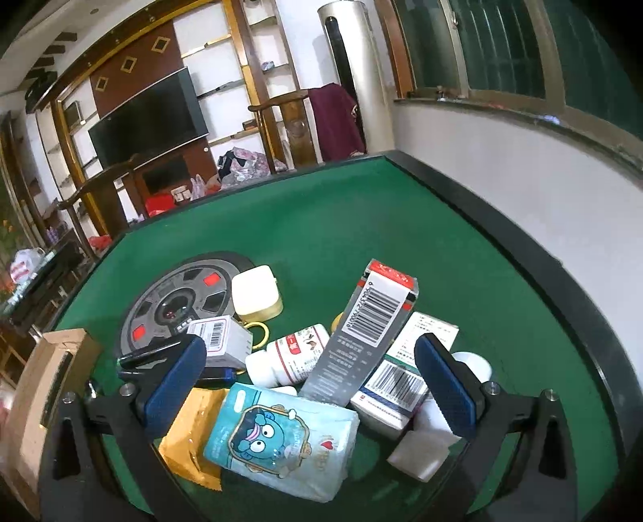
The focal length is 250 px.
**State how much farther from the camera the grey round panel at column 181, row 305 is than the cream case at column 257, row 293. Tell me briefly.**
Around 4.1 cm, I think.

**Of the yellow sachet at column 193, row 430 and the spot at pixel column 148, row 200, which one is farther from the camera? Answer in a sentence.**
The spot at pixel column 148, row 200 is further away.

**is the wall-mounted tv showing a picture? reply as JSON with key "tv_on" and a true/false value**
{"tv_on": false}

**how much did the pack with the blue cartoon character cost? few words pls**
Can't tell from the photo.

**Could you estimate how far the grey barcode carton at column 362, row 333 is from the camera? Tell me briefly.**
Maybe 11.3 cm.

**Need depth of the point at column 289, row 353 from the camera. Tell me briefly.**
Approximately 15.7 cm.

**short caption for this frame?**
Boxes and packets cluttered on a green table

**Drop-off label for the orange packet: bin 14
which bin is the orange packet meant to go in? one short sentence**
The orange packet goes in bin 14.

